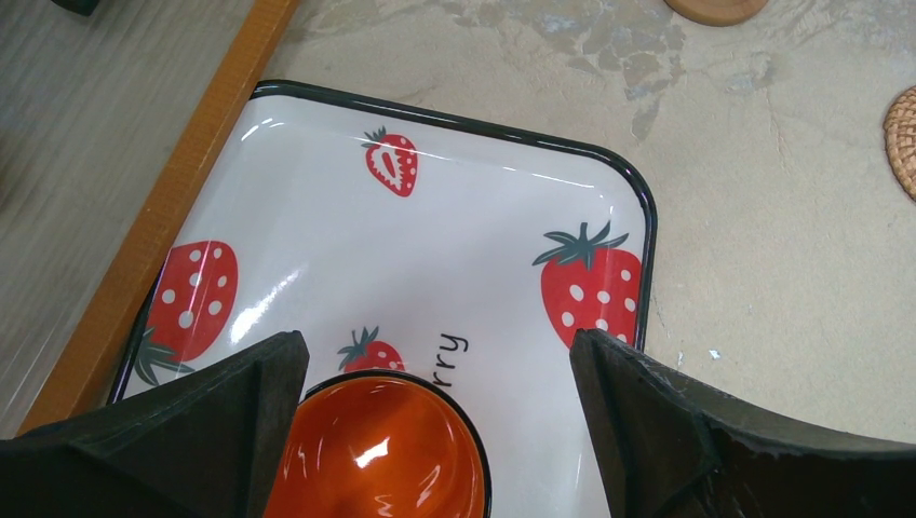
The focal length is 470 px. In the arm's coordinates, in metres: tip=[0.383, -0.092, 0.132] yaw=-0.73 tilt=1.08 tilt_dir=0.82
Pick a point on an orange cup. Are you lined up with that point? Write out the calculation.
Orange cup: at (379, 454)
Going straight down, the gripper lands at: (439, 358)
Offset right in the image ≈ -0.029 m
Offset up in the image ≈ -0.049 m
Image right, in the arm's axes = (cos(yaw), sin(yaw)) = (cos(-0.73), sin(-0.73)) = (0.745, -0.667)
Image up, in the arm's axes = (-sin(yaw), cos(yaw)) = (0.667, 0.745)
Move = offset right * image right + offset up * image up = -0.029 * (0.745, -0.667) + (-0.049) * (0.667, 0.745) = (-0.054, -0.017) m
Goal = tip + move = (0.383, -0.092) + (-0.054, -0.017) = (0.329, -0.109) m
Distance to move = sqrt((-0.054)^2 + (-0.017)^2) = 0.057 m
Lined up (within 0.02 m)? 0.057 >= 0.02, so no
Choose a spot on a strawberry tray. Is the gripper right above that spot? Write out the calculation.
Strawberry tray: at (638, 205)
Going straight down, the gripper lands at: (439, 358)
Offset right in the image ≈ 0.115 m
Offset up in the image ≈ 0.088 m
Image right, in the arm's axes = (cos(yaw), sin(yaw)) = (cos(-0.73), sin(-0.73)) = (0.745, -0.667)
Image up, in the arm's axes = (-sin(yaw), cos(yaw)) = (0.667, 0.745)
Move = offset right * image right + offset up * image up = 0.115 * (0.745, -0.667) + 0.088 * (0.667, 0.745) = (0.144, -0.011) m
Goal = tip + move = (0.383, -0.092) + (0.144, -0.011) = (0.527, -0.103) m
Distance to move = sqrt(0.144^2 + (-0.011)^2) = 0.144 m
Lined up (within 0.02 m)? 0.144 >= 0.02, so no
